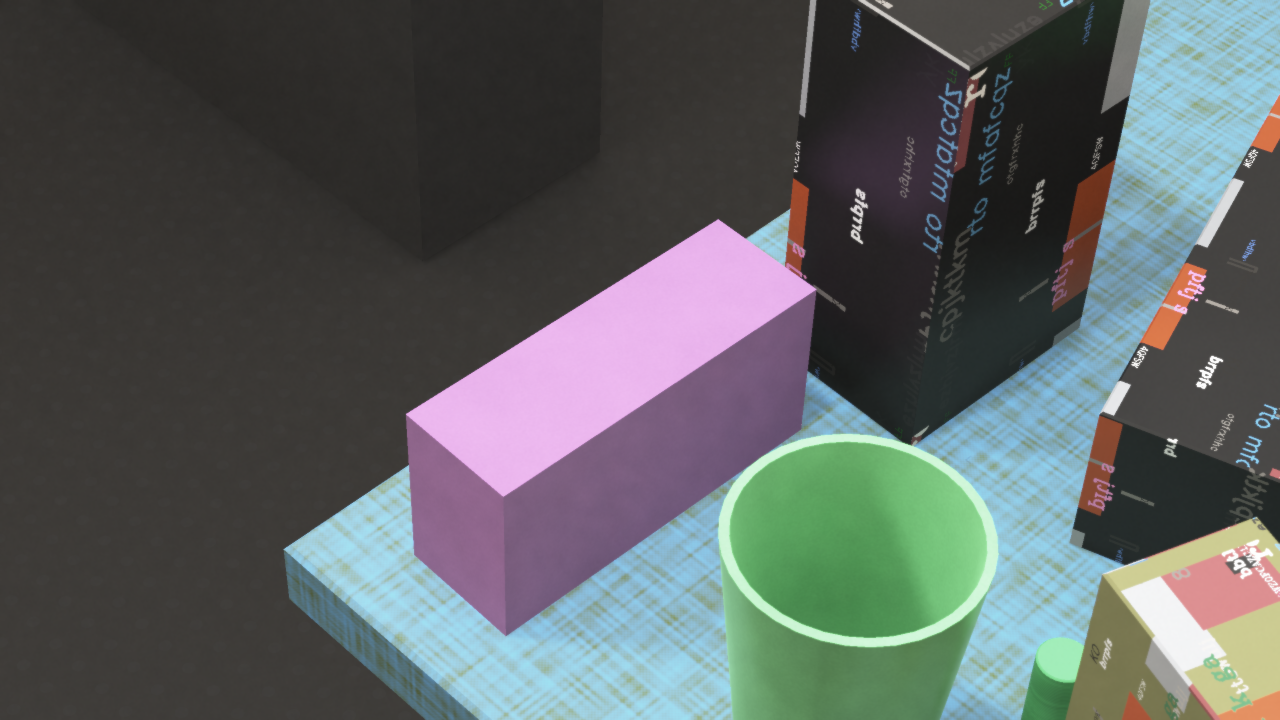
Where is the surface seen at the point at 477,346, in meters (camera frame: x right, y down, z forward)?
(-0.132, -0.011, 1.979)

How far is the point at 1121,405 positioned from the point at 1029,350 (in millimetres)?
99

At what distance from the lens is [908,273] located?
2.627 feet

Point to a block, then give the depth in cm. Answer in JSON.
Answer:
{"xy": [608, 424], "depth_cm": 76.0}

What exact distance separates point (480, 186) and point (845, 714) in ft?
4.622

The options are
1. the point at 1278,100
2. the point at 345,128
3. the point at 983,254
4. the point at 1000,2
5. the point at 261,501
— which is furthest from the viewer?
the point at 345,128

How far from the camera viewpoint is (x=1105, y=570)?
0.812 m

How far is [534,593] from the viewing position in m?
0.783

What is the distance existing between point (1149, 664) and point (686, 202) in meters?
1.553

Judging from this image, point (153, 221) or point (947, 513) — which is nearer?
point (947, 513)

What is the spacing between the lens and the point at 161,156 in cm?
213.4

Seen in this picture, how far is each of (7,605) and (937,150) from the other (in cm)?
118.4

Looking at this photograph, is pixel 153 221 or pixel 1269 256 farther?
pixel 153 221

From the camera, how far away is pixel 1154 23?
3.363 feet

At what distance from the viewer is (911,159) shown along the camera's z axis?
0.771m

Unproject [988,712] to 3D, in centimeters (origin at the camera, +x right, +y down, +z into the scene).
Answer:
(11.0, 11.1, 77.0)

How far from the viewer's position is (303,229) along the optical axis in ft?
6.799

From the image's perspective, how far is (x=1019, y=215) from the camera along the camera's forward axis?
2.648ft
